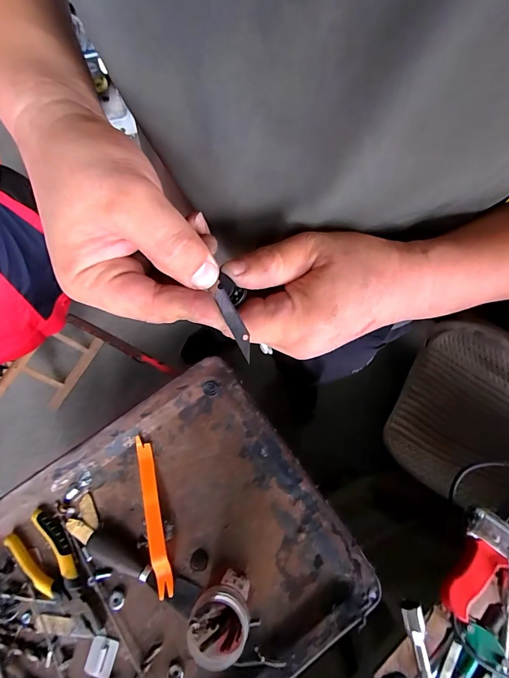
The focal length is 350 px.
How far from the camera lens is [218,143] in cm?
20.8

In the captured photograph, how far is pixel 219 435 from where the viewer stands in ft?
1.660

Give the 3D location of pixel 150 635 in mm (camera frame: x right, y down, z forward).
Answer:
(-131, 373, 440)

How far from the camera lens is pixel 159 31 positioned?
167mm

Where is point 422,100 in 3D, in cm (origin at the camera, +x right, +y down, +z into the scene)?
(7.0, -10.0, 14.6)

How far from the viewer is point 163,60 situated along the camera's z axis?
17.8 cm

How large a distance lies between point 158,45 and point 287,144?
78mm

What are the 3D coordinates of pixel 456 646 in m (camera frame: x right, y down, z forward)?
(0.268, 0.408, 0.464)

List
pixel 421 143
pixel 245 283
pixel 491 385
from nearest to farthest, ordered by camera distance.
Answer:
pixel 421 143
pixel 245 283
pixel 491 385

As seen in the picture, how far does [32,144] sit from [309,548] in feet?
1.636

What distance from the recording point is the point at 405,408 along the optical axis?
0.959 meters

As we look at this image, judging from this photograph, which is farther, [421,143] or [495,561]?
[495,561]

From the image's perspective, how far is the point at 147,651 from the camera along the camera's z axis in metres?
0.432

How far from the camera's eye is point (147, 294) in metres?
0.193

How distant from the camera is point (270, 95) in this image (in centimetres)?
17.7

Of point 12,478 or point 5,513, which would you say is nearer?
point 5,513

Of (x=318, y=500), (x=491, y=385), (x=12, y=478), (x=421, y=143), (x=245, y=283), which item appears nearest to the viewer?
(x=421, y=143)

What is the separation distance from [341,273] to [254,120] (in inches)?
3.81

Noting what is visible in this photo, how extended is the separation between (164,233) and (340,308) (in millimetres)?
107

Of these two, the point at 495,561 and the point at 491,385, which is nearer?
the point at 495,561

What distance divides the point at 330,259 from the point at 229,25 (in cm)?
12.0

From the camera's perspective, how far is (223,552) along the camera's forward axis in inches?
17.96

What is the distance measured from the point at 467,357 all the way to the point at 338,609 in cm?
86.6
